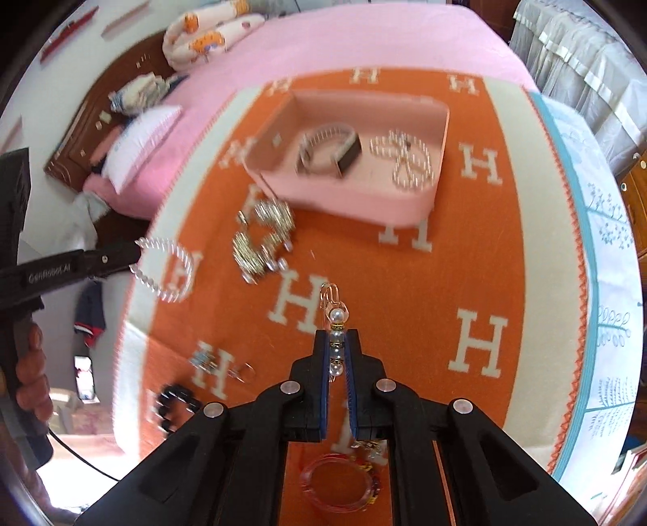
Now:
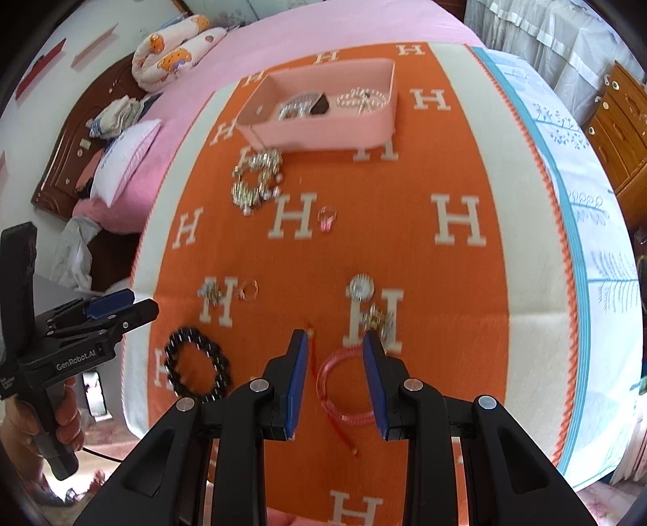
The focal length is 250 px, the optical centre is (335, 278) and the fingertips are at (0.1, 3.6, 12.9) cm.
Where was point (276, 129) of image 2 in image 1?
[291, 183]
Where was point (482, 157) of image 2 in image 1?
[525, 263]
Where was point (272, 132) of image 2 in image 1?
[285, 185]
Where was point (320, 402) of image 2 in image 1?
[303, 489]
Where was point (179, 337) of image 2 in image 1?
[171, 393]
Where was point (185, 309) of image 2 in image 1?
[178, 365]
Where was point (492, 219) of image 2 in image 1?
[514, 349]
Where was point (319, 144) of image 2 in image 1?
[340, 209]
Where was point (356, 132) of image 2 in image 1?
[389, 209]
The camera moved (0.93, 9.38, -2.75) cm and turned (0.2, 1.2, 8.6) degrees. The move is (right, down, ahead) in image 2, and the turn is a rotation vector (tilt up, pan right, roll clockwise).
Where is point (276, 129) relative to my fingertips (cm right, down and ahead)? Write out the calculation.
Same point in image 1: (291, 183)
Lens distortion: too large to triangulate
Depth ≈ 24.9 cm
Right of the camera ≈ -6.8 cm
Down from the camera ≈ -17.4 cm
Offset = (right, down, depth) - fingertips = (-6.8, -17.4, 24.9) - (0.1, 3.6, 12.9) = (-6.9, -21.0, 12.0) cm
Would the fingertips close on that exact spot? no
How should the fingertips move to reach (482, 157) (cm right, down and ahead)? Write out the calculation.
Same point in image 1: (525, 263)
Lens distortion: too large to triangulate
Depth ≈ 22.1 cm
Right of the camera ≈ 16.6 cm
Down from the camera ≈ -13.6 cm
Offset = (right, down, depth) - fingertips = (16.6, -13.6, 22.1) - (0.1, 3.6, 12.9) = (16.5, -17.2, 9.2) cm
Would the fingertips close on that exact spot? no
